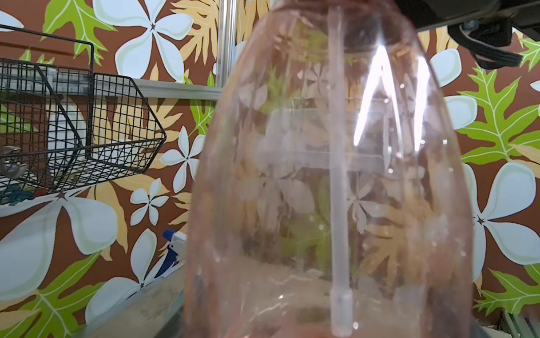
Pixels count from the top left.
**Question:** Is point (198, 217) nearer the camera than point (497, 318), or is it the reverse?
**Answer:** point (198, 217)

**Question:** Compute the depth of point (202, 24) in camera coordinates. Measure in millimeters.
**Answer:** ~716 mm

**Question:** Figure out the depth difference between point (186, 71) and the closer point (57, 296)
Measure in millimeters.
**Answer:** ~133 mm

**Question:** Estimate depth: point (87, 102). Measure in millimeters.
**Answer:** ~514 mm

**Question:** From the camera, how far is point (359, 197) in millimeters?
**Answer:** ~62 mm

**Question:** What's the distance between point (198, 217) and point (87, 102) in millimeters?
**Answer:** ~525 mm

